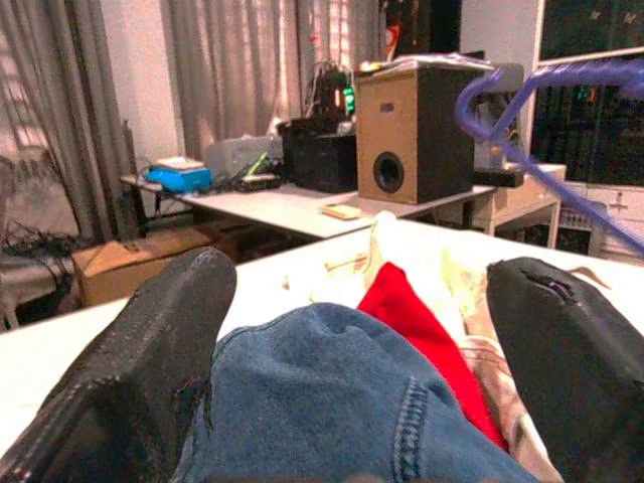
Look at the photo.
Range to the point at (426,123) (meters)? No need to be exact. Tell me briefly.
From where the picture was taken, the point at (426,123) is about 0.96 meters away.

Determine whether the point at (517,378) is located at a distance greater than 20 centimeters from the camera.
no

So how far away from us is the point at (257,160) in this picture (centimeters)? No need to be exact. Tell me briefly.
In this image, the depth of the point at (257,160) is roughly 148 centimeters.

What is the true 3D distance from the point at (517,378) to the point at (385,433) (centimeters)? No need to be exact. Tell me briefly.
Taking depth into account, the point at (517,378) and the point at (385,433) are 10 centimeters apart.

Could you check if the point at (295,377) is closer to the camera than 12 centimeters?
no

